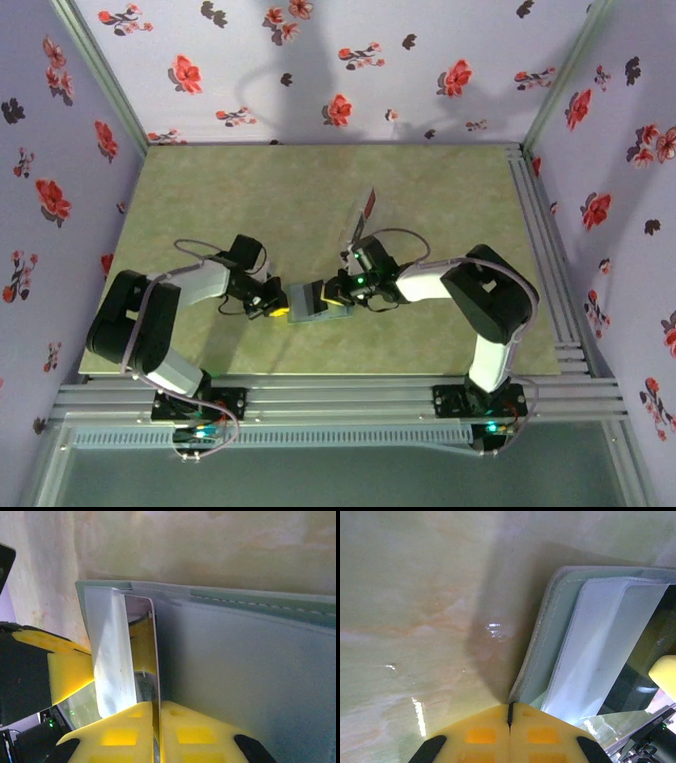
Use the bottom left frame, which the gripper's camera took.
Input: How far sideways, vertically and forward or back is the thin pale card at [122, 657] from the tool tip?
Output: Looks like 1.8 cm to the left, 0.6 cm up and 3.0 cm forward.
